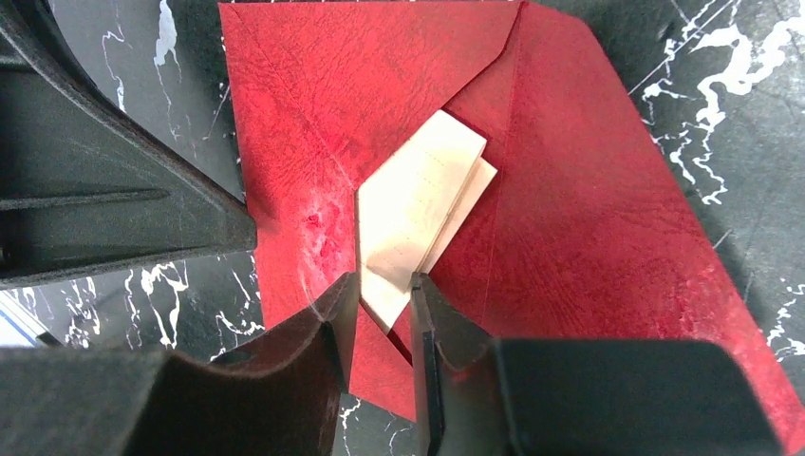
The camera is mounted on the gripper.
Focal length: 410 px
With respect to the gripper tips, the lateral displacement of the red envelope at (579,258) is 0.058 m right.
